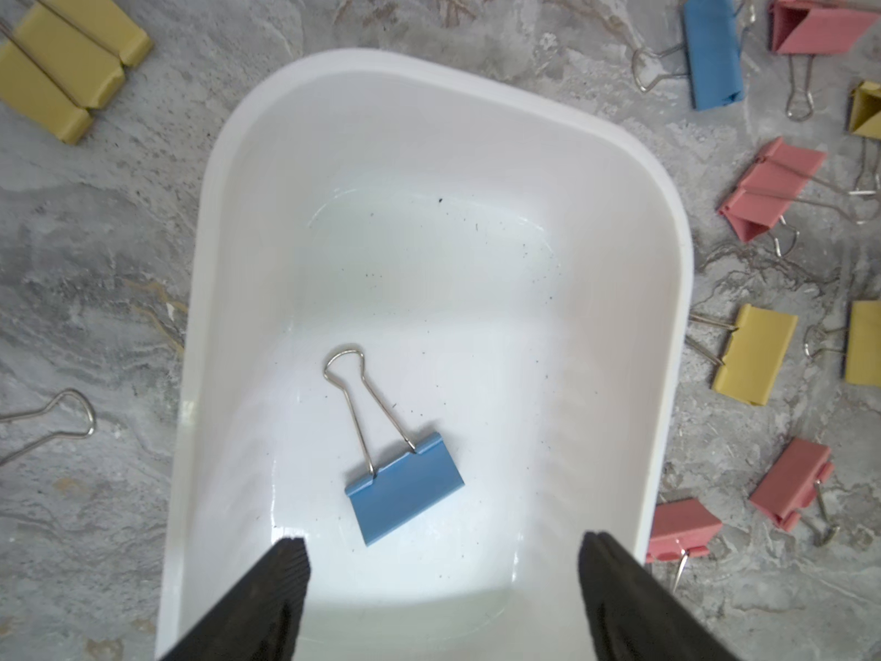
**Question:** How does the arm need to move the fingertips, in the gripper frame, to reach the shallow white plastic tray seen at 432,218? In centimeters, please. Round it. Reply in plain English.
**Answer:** My fingers reach the shallow white plastic tray once I move 1 cm to the left, 6 cm up and 11 cm forward.

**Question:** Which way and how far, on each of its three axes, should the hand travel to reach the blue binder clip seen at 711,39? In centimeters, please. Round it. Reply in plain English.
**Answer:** Seen from the gripper's frame, the fingertips reach the blue binder clip seen at 711,39 by moving 13 cm to the right, 13 cm up and 17 cm forward.

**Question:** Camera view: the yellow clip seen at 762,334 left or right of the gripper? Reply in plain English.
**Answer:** For alignment with the yellow clip seen at 762,334, the direction of travel is right.

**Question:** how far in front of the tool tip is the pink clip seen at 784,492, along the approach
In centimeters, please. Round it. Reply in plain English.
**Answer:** The forward offset of the pink clip seen at 784,492 from the gripper's fingertips along the tool axis is 10 cm.

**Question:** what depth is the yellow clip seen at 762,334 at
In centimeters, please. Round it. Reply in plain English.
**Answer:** The range from the camera to the yellow clip seen at 762,334 is 21 cm.

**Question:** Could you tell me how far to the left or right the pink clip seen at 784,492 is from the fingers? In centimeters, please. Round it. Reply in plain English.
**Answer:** Lining my fingers up with the pink clip seen at 784,492 takes a sideways move of 21 cm to the right.

